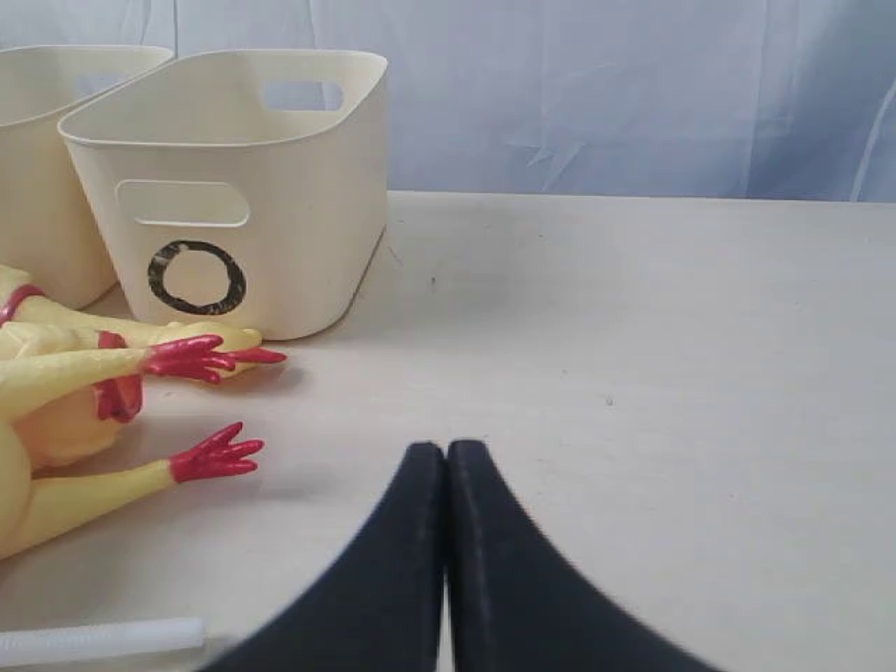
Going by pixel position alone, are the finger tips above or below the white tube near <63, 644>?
Above

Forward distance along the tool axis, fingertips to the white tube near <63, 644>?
113 millimetres

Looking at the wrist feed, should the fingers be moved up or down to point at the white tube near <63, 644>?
Down

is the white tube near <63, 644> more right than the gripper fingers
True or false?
False

